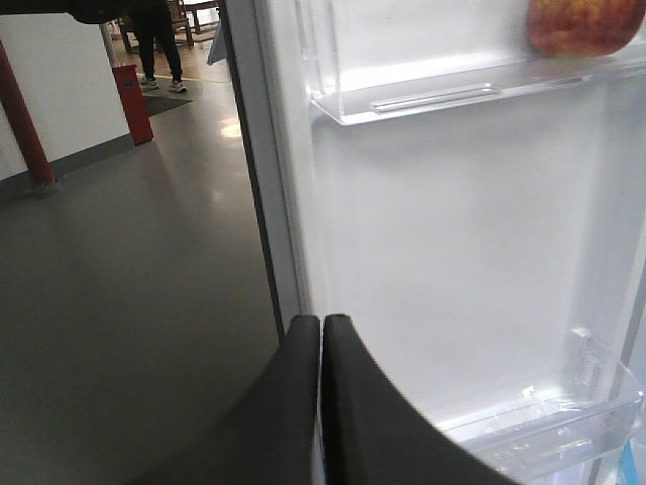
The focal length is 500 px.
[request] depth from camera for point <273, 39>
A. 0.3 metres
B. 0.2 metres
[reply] A
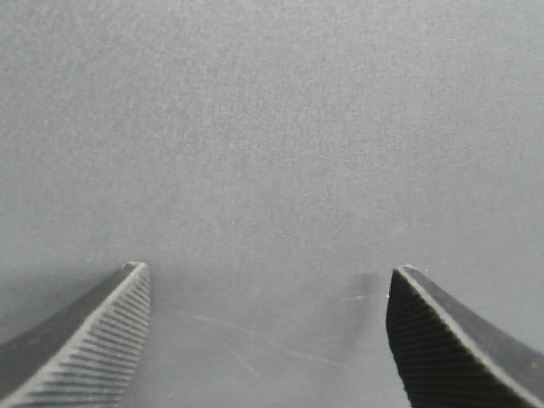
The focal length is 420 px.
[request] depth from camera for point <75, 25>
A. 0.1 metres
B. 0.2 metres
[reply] A
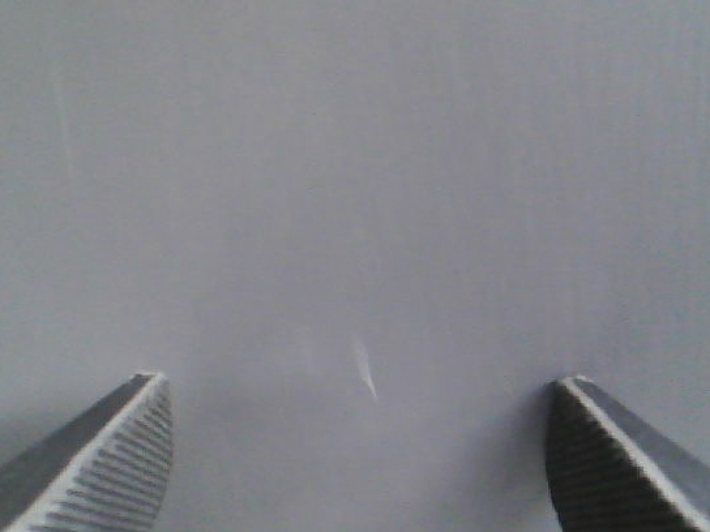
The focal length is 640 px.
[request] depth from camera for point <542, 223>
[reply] 0.1 metres
